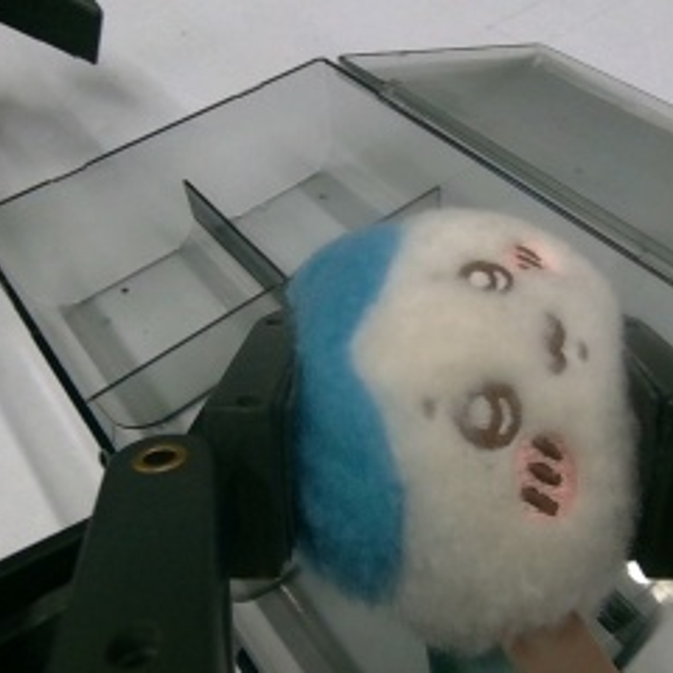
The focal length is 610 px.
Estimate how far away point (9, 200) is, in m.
0.165
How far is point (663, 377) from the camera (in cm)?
8.1
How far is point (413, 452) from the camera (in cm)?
7.5
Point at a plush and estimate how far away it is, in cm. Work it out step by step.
Position in the image: (466, 419)
Endpoints: (294, 437), (633, 425)
Size in the image = sqrt((633 - 294)^2 + (437 - 425)^2) = 339 px
Actual size ≈ 4.6 cm
Depth = focal length * actual size / size in the image = 610 * 4.6 / 339 = 8.3 cm
